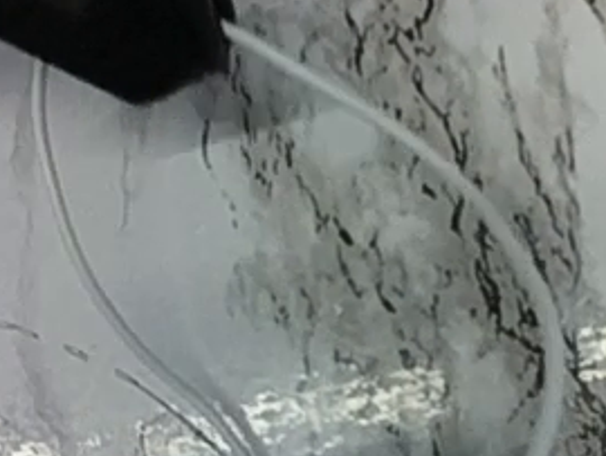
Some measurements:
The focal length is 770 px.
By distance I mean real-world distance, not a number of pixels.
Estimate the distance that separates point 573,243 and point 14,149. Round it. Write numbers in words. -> Nine centimetres
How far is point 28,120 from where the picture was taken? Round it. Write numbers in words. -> Thirteen centimetres
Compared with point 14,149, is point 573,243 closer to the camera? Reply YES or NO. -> YES
